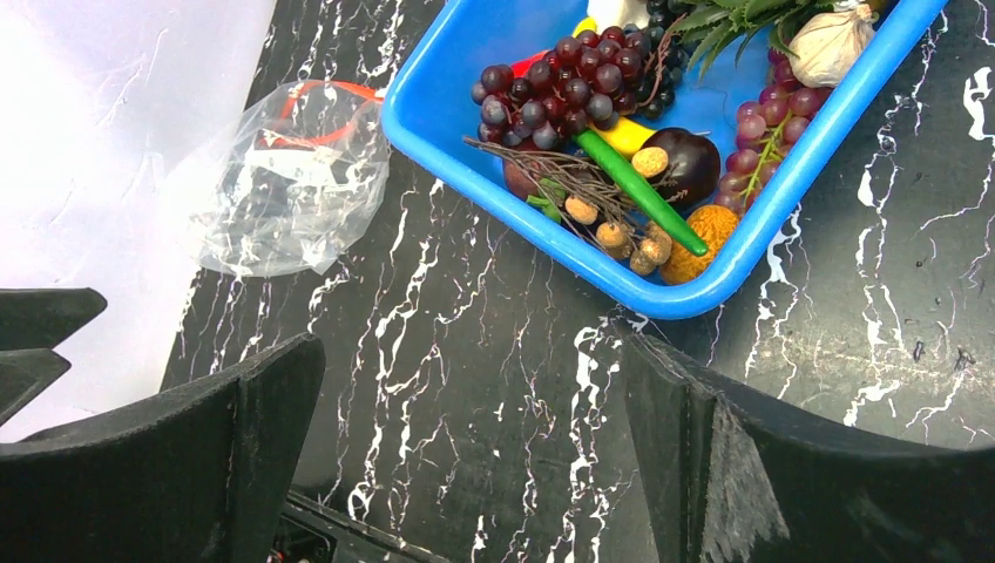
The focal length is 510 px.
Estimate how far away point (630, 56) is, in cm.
37.1
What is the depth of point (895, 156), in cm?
34.7
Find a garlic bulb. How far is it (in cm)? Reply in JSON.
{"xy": [831, 41], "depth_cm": 30.9}
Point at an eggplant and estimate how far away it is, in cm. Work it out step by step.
Pixel: (696, 161)
Endpoints: (652, 134), (712, 194)
Size in pixels = sqrt((712 - 652)^2 + (194 - 134)^2) = 85 px
Real size ≈ 6.1 cm
Depth = focal length * real size / size in pixels = 510 * 6.1 / 85 = 36.6 cm
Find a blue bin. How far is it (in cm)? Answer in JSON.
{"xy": [485, 32], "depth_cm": 42.7}
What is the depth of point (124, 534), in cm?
6.8
